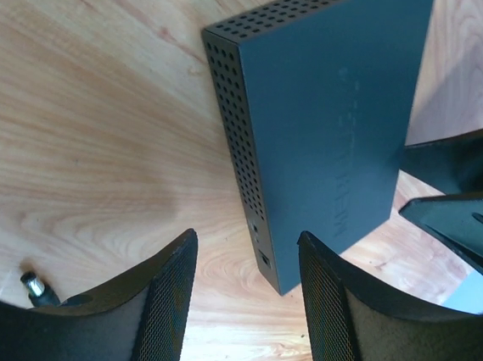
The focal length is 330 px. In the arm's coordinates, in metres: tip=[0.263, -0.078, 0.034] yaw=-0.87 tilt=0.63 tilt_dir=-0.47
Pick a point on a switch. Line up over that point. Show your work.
Switch: pixel (328, 114)
Going straight down, the gripper lands at: (215, 206)
Gap right in the picture ≈ 0.043 m
Gap up in the picture ≈ 0.049 m
Picture right, in the arm's axes = (cos(yaw), sin(yaw)) = (cos(-0.87), sin(-0.87)) = (0.645, -0.764)
Picture up, in the arm's axes = (-sin(yaw), cos(yaw)) = (0.764, 0.645)
Move = gap right * picture right + gap up * picture up = 0.043 * (0.645, -0.764) + 0.049 * (0.764, 0.645) = (0.065, -0.001) m
Target = tip + move = (0.263, -0.078) + (0.065, -0.001) = (0.328, -0.079) m
Length of the move = sqrt(0.065^2 + (-0.001)^2) = 0.065 m
Lined up before moving (within 0.02 m)? 0.065 >= 0.02, so no
